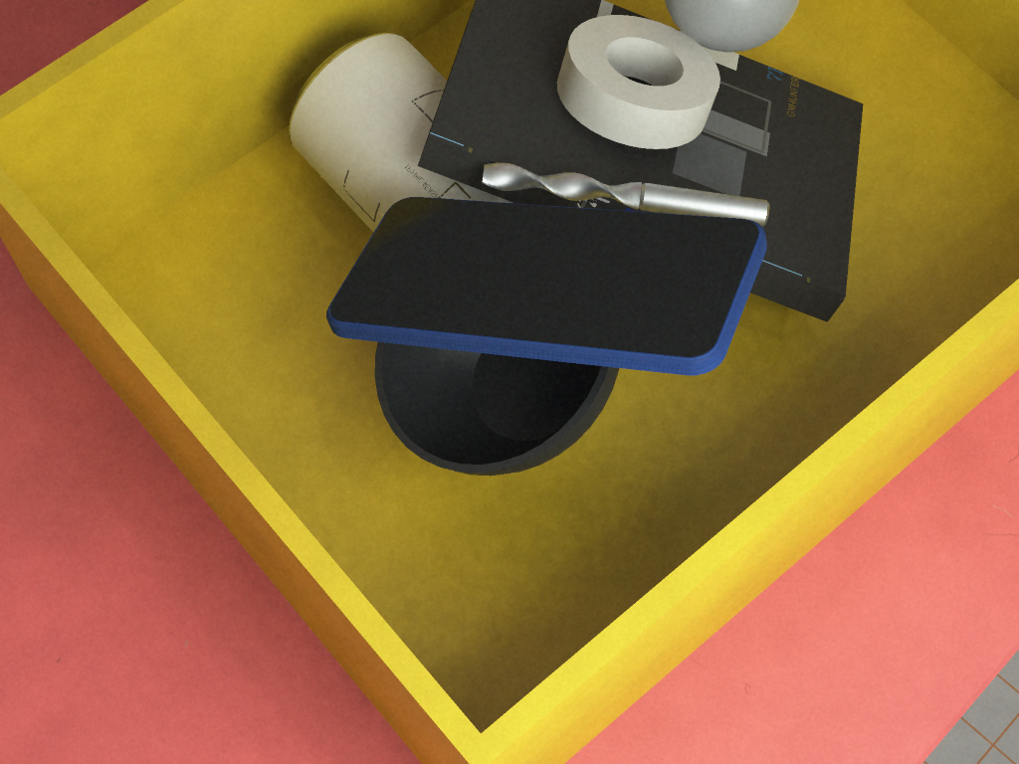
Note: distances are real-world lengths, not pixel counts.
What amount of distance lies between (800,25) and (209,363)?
1.019 ft

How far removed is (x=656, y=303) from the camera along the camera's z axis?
0.550 m

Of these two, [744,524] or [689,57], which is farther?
[689,57]

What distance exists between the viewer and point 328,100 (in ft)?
2.186

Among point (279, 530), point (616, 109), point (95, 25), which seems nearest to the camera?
point (279, 530)

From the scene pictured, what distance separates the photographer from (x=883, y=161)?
727mm

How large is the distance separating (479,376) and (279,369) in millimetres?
95

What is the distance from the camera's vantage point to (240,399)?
67.8 cm

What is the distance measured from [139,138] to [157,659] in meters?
0.207

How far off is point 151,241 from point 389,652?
0.268 m

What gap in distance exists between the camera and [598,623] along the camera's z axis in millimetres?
640

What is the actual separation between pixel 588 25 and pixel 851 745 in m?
0.300

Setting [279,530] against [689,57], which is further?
[689,57]

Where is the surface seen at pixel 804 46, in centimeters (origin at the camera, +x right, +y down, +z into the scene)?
(13.5, -15.3, 75.2)

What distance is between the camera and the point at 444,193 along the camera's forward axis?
25.38 inches

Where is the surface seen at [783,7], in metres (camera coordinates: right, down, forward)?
(0.109, -0.149, 0.654)

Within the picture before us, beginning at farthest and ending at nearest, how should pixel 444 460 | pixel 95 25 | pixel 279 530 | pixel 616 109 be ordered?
pixel 95 25 → pixel 616 109 → pixel 444 460 → pixel 279 530

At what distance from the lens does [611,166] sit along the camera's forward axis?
64.6 centimetres

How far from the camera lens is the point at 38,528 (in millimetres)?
658

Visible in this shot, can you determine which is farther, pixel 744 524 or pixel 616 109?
pixel 616 109

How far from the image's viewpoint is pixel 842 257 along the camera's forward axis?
2.157 feet

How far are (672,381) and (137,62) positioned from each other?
0.248 meters

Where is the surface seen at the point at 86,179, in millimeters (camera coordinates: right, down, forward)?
(-169, -81, 658)
